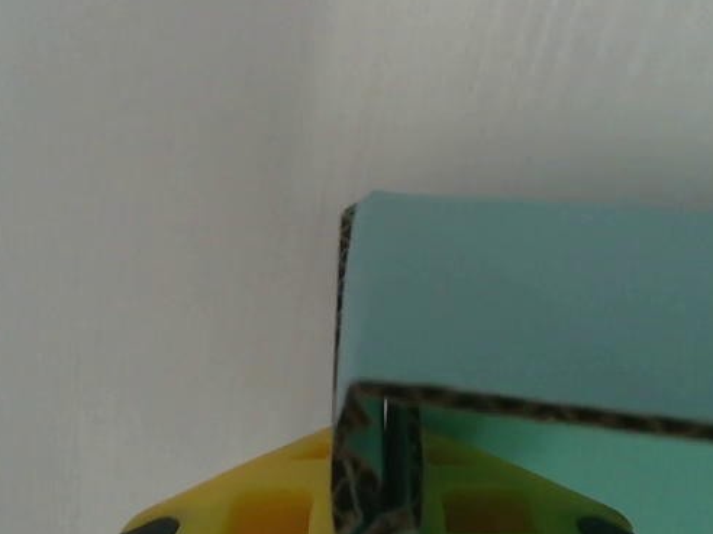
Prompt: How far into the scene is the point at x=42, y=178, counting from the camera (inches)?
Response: ~4.7 inches

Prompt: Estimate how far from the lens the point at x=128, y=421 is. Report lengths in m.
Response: ~0.135 meters

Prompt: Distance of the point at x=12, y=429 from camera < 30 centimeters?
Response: Yes

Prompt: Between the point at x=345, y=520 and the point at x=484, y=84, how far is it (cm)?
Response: ~6.9 centimeters

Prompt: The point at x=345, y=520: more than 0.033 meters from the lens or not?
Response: Yes

